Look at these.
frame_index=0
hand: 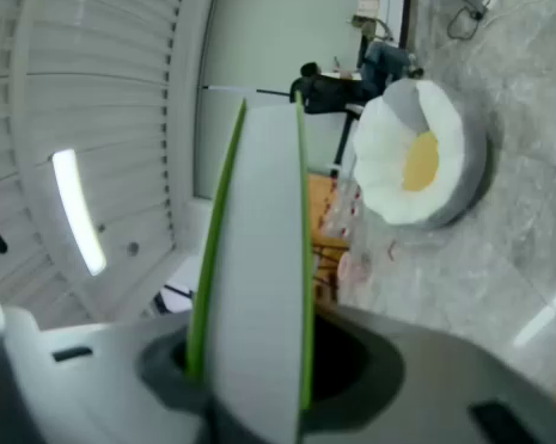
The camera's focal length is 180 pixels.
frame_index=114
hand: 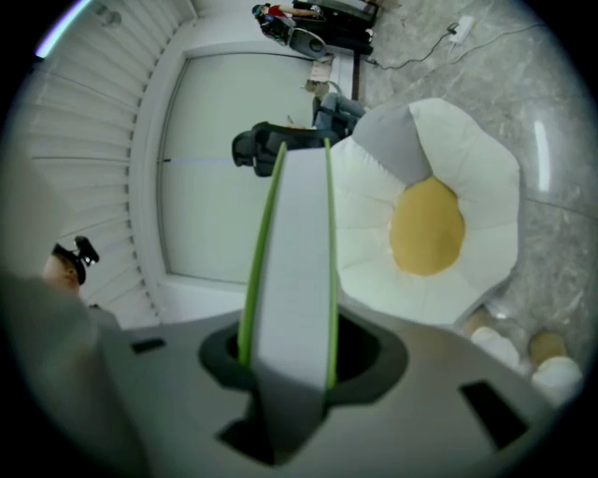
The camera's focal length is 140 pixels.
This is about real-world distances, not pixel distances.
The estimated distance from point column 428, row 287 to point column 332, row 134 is 1.0 meters.
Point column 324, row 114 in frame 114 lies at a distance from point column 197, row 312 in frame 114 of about 3.1 meters.
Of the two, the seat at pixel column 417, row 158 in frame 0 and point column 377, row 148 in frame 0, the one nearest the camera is the seat at pixel column 417, row 158 in frame 0.
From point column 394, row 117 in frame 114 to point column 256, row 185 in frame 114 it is 1.6 meters.
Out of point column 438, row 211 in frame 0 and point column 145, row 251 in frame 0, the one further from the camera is point column 145, row 251 in frame 0.
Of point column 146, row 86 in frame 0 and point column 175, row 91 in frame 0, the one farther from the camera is point column 175, row 91 in frame 0.
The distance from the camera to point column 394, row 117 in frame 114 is 0.3 meters.
